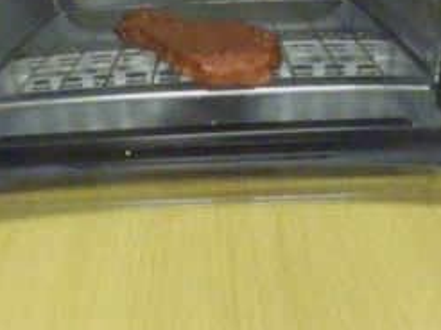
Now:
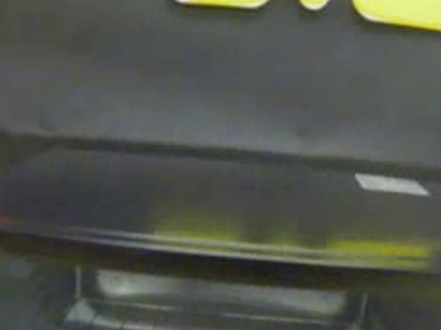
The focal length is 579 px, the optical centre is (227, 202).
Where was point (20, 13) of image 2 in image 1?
out of view
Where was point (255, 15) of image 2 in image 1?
out of view
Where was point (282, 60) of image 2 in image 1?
out of view
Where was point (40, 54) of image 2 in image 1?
out of view
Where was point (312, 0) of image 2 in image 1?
out of view
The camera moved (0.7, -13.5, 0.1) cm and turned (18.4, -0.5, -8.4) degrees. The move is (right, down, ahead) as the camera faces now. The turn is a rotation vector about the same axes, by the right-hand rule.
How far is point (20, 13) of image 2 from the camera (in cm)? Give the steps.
In image 1: out of view, so can't triangulate
Estimated depth ≈ 59.0 cm
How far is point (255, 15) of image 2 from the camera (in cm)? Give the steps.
In image 1: out of view, so can't triangulate
Estimated depth ≈ 60.3 cm
